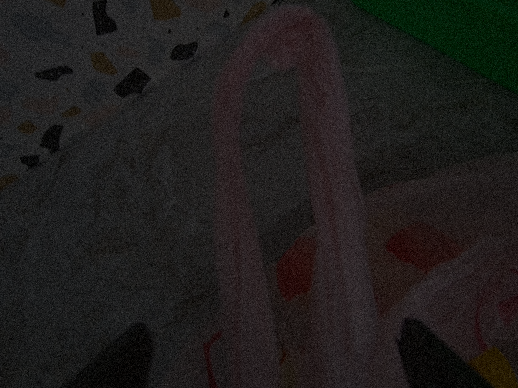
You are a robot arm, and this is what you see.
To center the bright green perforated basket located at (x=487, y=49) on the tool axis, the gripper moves 22 centimetres to the right and 7 centimetres up.
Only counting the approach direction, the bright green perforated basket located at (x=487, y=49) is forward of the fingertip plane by 25 centimetres.
